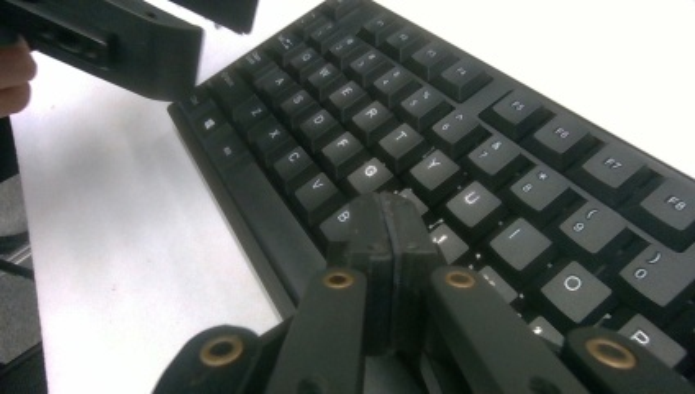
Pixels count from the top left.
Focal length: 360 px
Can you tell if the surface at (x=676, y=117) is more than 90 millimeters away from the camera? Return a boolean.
True
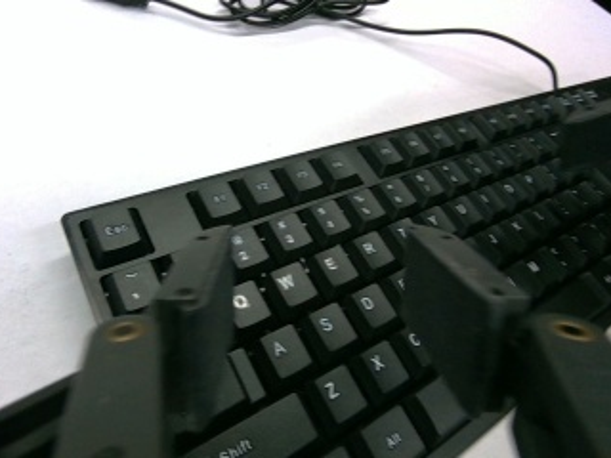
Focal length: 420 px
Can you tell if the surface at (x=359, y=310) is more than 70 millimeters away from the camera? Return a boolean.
True
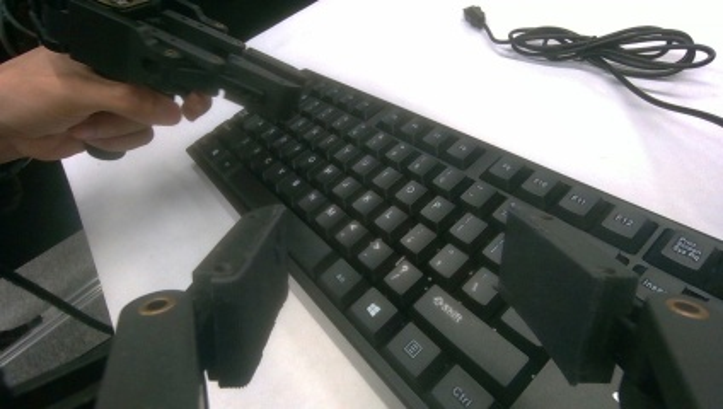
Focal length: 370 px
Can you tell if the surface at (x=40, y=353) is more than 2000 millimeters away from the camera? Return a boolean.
False
